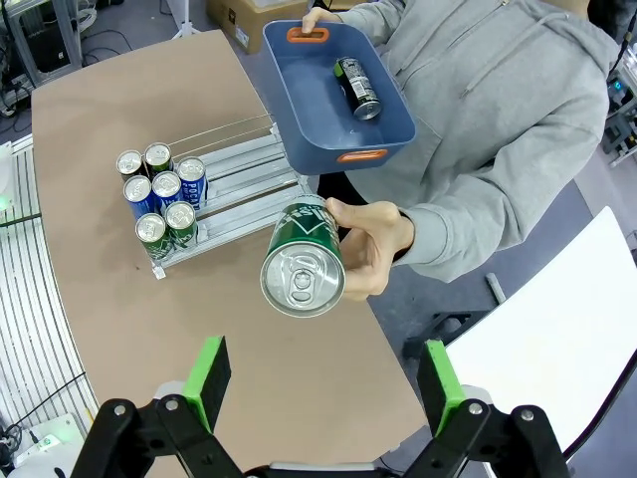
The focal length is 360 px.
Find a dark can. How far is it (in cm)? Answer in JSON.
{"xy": [361, 97], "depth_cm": 57.0}
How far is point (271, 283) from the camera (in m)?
0.266
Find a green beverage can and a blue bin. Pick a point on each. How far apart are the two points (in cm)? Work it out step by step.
Green beverage can: at (180, 213), depth ≈ 57.2 cm
Blue bin: at (302, 62), depth ≈ 62.0 cm
Offset across the image ≈ 35.8 cm
Depth offset = 62.0 − 57.2 = 4.8 cm
Straight-line distance = √(offset across the image² + depth offset²) = √(35.8² + 4.8²) = 36.1 cm
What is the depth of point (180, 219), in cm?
57.0
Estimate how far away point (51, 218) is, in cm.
63.4
